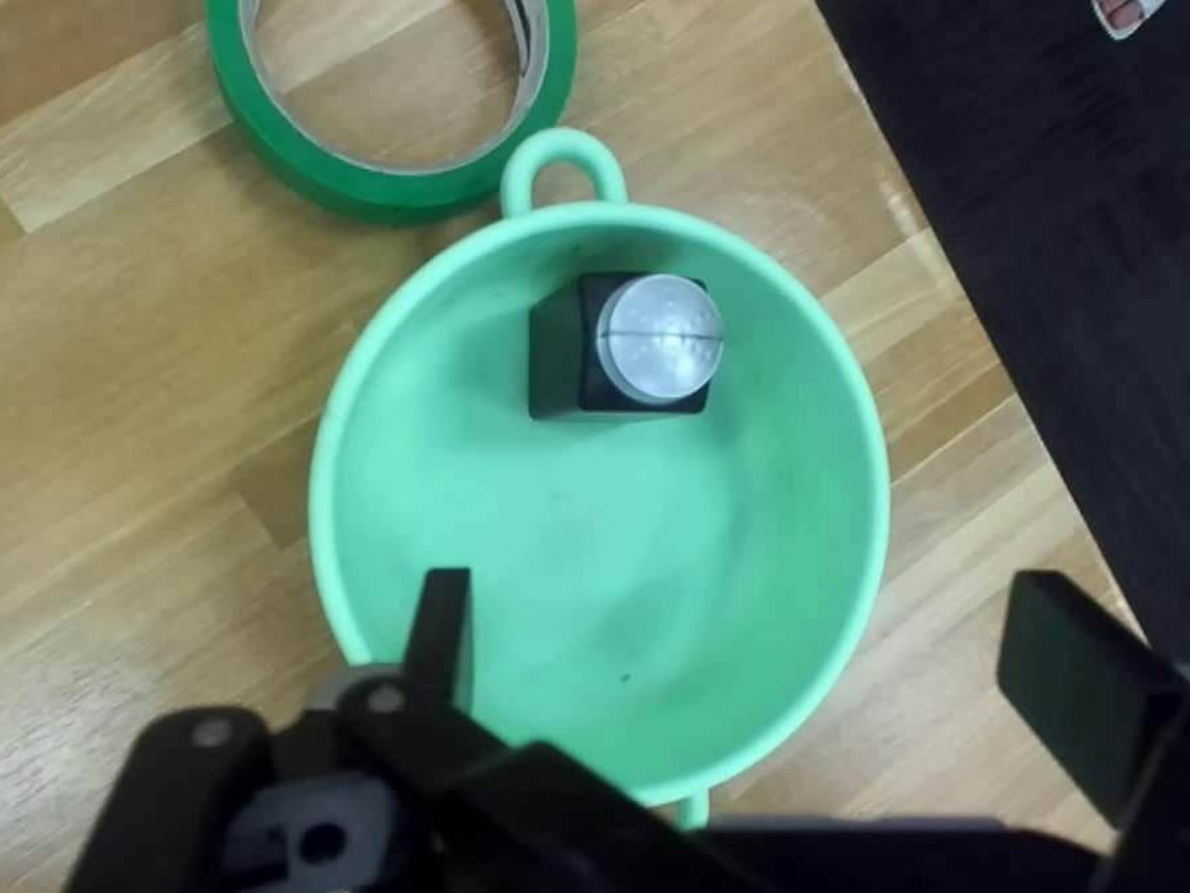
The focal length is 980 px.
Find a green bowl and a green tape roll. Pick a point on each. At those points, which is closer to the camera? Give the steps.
Green bowl: pixel (574, 535), depth: about 29.8 cm
Green tape roll: pixel (382, 194), depth: about 25.6 cm
Compare the depths: 25.6 < 29.8
Answer: green tape roll
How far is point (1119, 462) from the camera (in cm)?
128.5
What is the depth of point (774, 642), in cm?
28.9
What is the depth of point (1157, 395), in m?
1.29
